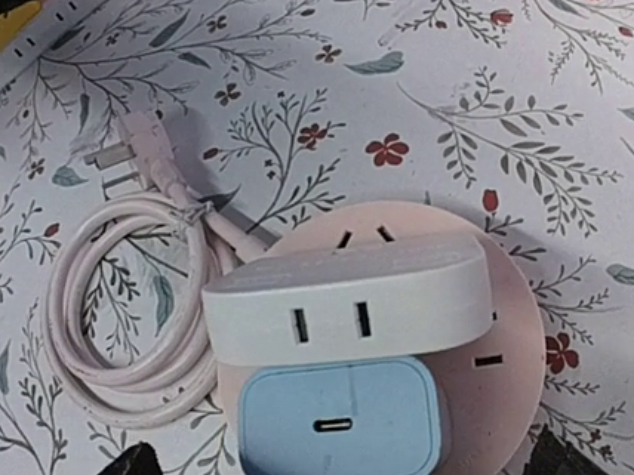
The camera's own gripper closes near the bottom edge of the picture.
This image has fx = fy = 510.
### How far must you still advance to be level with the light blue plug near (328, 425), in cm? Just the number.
0.7

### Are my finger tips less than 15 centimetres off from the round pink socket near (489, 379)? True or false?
True

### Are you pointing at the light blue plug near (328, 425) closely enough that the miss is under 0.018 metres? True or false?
True

